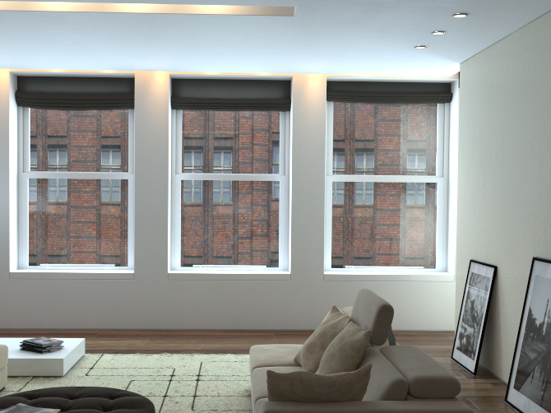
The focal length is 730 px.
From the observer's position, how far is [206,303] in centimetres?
857

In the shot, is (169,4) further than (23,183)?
No

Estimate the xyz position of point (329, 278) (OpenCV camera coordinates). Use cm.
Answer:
(64, 85, 865)

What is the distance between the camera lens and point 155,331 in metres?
8.42

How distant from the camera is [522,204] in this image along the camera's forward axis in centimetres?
599

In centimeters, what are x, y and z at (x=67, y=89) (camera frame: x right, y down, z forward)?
(-249, -141, 873)

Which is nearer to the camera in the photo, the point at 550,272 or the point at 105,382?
the point at 550,272

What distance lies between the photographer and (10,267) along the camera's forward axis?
8459 millimetres

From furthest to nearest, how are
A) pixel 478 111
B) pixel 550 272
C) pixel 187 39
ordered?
pixel 478 111 > pixel 187 39 > pixel 550 272

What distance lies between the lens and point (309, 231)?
863 cm

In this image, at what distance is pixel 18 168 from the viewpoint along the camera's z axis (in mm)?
8752

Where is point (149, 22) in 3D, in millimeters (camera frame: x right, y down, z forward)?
(-1033, -1502, 5978)

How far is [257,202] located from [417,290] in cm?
218

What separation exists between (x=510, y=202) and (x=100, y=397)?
3774mm

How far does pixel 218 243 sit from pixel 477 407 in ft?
13.7

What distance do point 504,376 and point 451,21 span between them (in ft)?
9.94

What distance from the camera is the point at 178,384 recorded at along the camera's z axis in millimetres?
6011

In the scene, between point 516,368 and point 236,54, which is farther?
point 236,54

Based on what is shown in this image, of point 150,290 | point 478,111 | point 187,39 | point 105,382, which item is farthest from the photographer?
point 150,290

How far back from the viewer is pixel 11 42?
22.2 ft

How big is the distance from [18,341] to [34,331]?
5.08ft

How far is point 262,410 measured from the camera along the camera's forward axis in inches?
135

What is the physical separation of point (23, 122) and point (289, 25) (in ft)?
13.8
